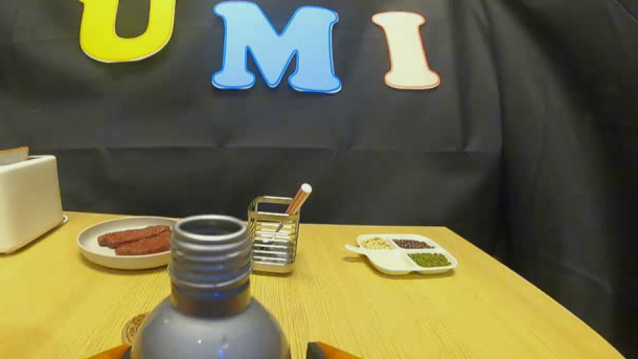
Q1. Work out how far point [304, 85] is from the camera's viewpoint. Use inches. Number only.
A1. 32.0

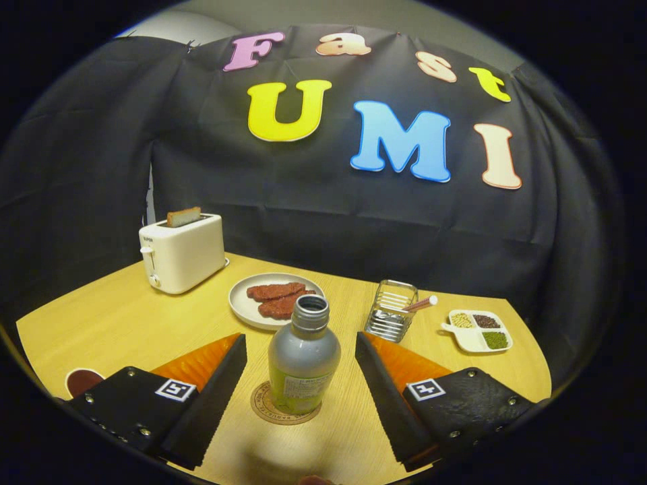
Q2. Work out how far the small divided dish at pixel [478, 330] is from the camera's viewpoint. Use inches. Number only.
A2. 13.0

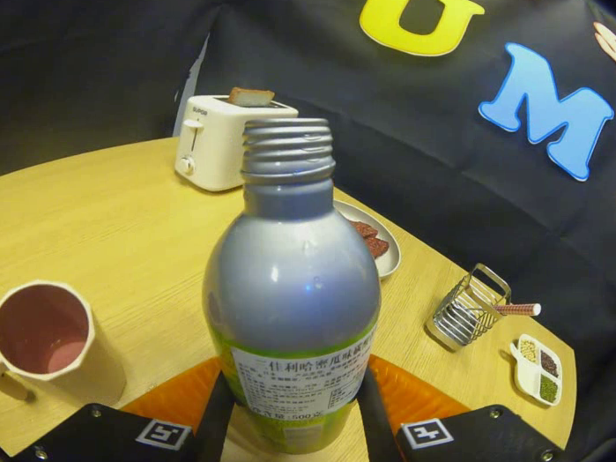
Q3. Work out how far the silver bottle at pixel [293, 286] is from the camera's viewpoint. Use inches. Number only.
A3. 2.9

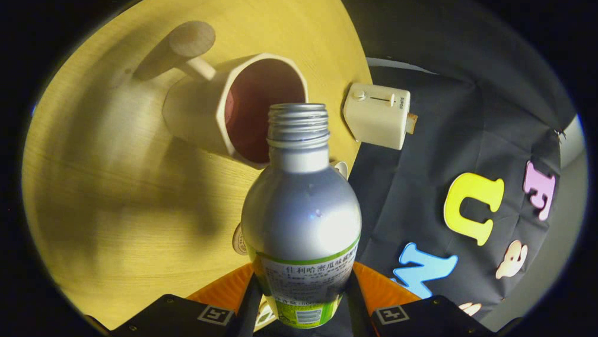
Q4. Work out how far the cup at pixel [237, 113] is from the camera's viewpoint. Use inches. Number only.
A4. 6.9

